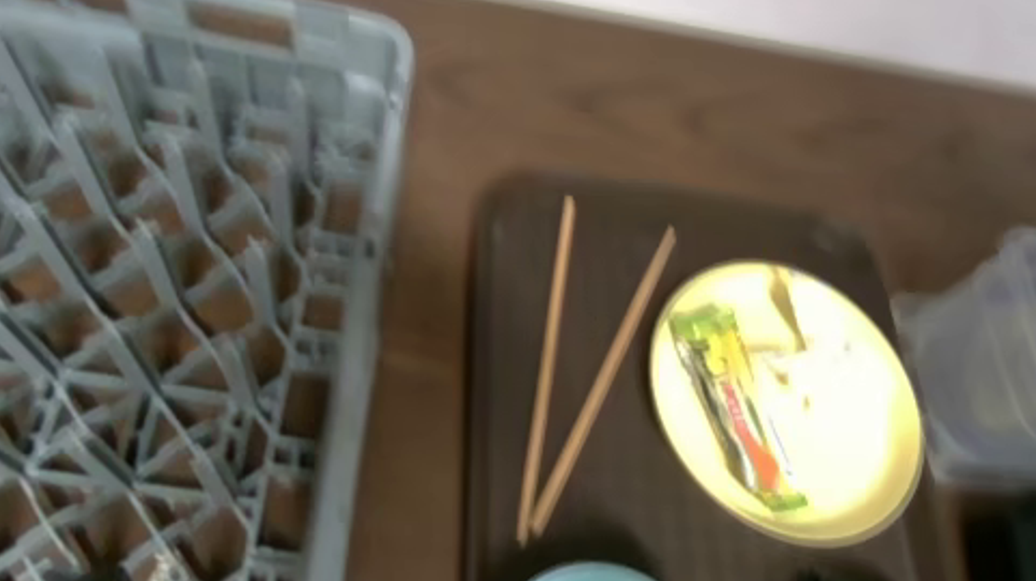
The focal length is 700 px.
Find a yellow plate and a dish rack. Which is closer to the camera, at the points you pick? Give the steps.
Yellow plate: pixel (836, 401), depth ≈ 46.7 cm
Dish rack: pixel (80, 153), depth ≈ 40.5 cm
Depths: 40.5 < 46.7
Closer: dish rack
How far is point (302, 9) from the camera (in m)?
0.403
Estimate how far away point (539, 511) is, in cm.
40.4
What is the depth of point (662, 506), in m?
0.420
